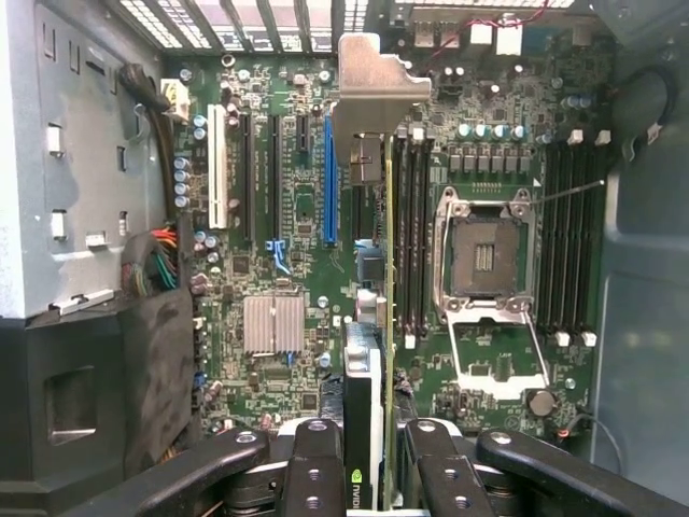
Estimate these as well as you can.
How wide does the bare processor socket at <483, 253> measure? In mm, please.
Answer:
49 mm
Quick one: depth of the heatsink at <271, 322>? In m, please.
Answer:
0.32 m
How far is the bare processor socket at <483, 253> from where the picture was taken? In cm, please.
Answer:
32 cm
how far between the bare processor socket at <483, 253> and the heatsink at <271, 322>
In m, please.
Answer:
0.17 m
